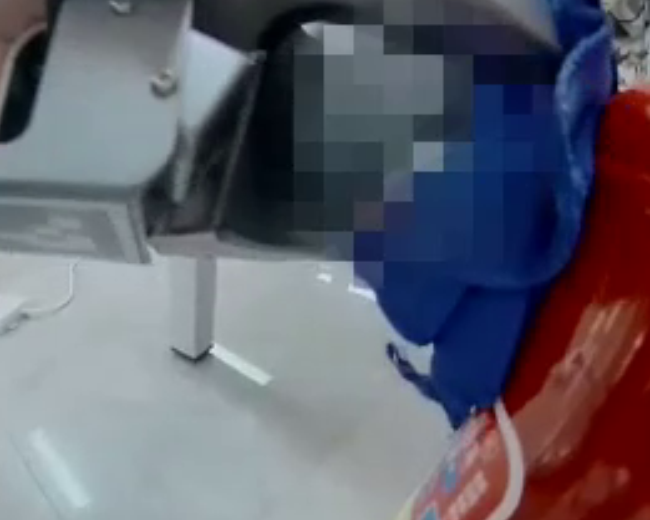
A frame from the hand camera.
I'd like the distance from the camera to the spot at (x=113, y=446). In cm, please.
The spot at (x=113, y=446) sits about 36.9 centimeters away.

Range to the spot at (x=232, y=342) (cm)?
I'd say 62.9 centimeters.

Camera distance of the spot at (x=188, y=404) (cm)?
Roughly 47.1 centimeters from the viewpoint.

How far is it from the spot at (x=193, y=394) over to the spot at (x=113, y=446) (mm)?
Straight line: 144 millimeters.

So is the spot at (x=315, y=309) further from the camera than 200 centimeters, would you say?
nope

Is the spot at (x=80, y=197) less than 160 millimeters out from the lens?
yep

